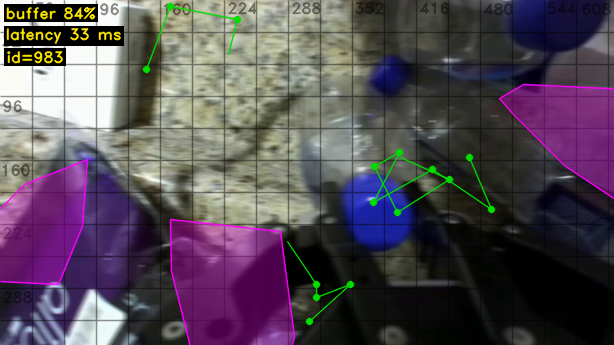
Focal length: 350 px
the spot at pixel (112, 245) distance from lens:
181 mm.
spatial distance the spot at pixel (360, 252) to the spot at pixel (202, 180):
160 mm.
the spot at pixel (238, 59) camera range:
314 mm.
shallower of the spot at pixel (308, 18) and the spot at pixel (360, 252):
The spot at pixel (360, 252).
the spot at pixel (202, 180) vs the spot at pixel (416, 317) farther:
The spot at pixel (202, 180).
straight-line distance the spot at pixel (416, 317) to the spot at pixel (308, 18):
277 mm.
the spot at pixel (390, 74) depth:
272 mm.
